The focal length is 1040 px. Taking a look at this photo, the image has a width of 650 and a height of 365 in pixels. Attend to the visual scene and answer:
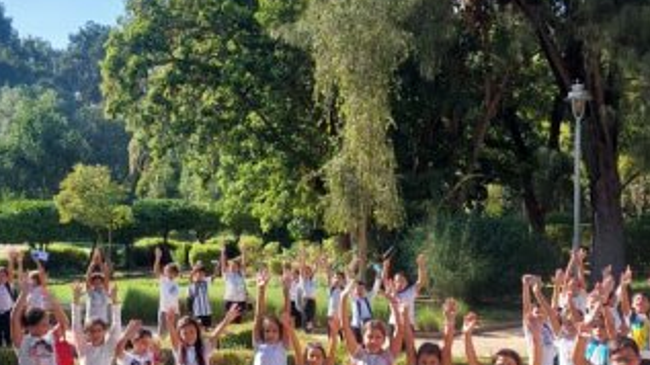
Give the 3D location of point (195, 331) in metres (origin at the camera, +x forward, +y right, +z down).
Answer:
(8.99, -1.13, 1.30)

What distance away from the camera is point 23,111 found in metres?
55.9

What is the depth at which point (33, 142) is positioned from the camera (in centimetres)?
5395

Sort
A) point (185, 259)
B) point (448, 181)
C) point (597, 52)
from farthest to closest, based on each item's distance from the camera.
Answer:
point (185, 259)
point (448, 181)
point (597, 52)

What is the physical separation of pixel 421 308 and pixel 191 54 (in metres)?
12.1

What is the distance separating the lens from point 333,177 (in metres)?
25.1

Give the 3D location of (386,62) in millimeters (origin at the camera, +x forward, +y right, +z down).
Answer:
(24411, 1365, -2734)

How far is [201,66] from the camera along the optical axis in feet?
99.6

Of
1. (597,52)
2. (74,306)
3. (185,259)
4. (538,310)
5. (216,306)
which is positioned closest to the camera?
(538,310)

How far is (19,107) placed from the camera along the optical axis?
5889 cm

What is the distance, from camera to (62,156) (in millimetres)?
54630

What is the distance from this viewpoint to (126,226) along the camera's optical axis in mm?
43423

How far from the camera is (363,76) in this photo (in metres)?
24.3

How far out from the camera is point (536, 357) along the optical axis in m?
7.81

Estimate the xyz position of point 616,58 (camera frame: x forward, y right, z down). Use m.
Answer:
(24.04, 6.30, -2.69)

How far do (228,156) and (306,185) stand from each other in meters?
2.48

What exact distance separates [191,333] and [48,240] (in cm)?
3581

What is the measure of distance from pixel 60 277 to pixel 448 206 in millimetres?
17110

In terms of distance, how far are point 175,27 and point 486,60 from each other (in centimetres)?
901

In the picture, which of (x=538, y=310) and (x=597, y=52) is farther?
(x=597, y=52)

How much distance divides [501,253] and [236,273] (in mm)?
9472

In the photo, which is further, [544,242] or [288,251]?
[288,251]

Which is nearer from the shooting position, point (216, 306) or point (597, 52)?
point (216, 306)
